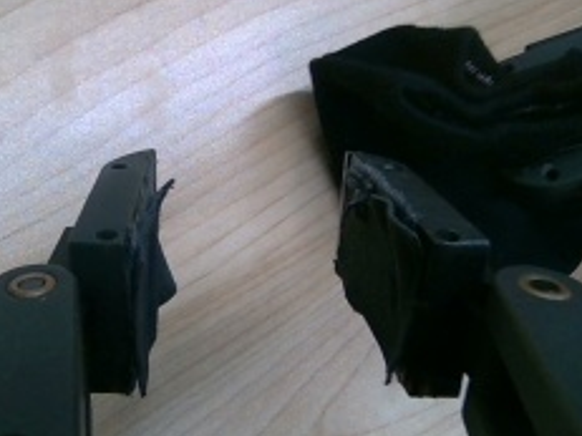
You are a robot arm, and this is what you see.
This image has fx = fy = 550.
**Question:** Is the point at (66,139) at less than 30 centimetres from the camera? Yes or no?
**Answer:** Yes

**Question:** What depth does the camera see the point at (401,114) at? Reply in plain English.
**Answer:** 13.1 centimetres from the camera.

**Question:** what is distance of the point at (273,359) to the camera
Reply in plain English.
**Answer:** 13.8 centimetres, roughly.

